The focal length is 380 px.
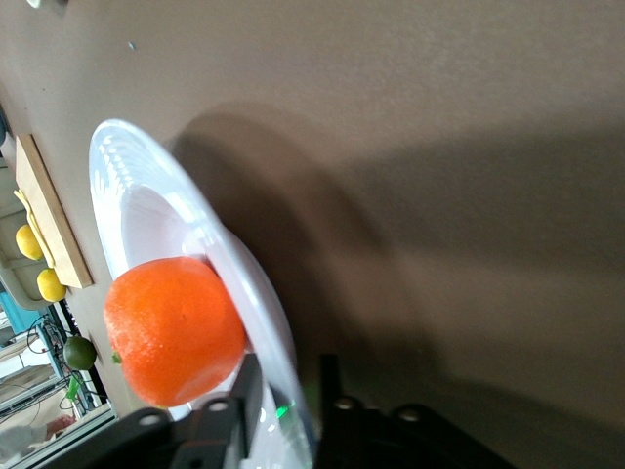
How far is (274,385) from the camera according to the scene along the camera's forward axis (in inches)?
4.93

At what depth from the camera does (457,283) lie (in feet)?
0.336

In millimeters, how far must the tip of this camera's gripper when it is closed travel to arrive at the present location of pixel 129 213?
119

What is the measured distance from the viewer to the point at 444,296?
107 millimetres

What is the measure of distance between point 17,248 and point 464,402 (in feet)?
3.670

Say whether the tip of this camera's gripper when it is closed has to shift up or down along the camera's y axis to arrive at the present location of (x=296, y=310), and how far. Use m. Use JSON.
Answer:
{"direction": "up", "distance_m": 0.028}

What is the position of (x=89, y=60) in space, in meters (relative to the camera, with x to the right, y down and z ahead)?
(-0.158, -0.123, 0.262)

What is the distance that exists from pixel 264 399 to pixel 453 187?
0.125m

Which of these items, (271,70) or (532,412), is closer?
(532,412)

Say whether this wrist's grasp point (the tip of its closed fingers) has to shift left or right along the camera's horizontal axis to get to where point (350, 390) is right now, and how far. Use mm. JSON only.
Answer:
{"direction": "right", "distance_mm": 25}

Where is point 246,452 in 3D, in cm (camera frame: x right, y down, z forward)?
(-2.3, 7.4, 12.7)

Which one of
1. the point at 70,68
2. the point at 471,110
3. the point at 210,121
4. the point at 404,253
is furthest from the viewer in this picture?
the point at 70,68

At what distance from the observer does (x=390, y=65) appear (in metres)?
0.097

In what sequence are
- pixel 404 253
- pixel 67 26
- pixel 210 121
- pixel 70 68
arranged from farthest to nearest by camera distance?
pixel 70 68, pixel 67 26, pixel 210 121, pixel 404 253

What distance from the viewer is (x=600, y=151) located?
0.231ft

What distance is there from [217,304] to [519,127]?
12.0cm

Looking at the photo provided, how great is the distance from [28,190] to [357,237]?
2.349 feet

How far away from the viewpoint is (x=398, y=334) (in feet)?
0.408

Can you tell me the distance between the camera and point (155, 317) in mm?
143

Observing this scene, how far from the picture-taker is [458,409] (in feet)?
0.379

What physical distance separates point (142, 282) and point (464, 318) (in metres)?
0.121

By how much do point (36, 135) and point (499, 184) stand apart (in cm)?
61.6

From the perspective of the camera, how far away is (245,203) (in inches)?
6.58

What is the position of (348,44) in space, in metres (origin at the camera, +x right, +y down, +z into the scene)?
(0.009, -0.053, 0.104)

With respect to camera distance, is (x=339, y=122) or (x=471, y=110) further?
(x=339, y=122)

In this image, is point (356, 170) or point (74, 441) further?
point (74, 441)

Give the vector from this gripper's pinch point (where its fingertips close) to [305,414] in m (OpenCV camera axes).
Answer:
(0.008, -0.004, -0.046)
